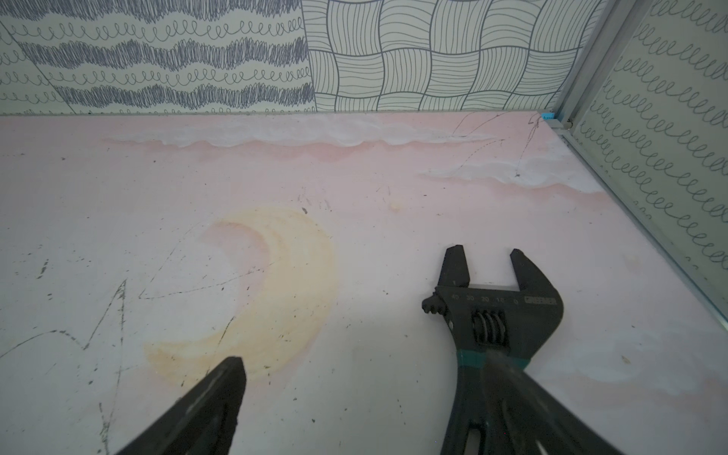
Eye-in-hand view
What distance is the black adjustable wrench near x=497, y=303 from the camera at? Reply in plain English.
The camera is 6.8 in from the black adjustable wrench near x=497, y=303.
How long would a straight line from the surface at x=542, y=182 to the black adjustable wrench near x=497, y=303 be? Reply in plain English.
6.9 in
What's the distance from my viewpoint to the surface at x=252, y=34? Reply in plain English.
I'd say 13.8 in.
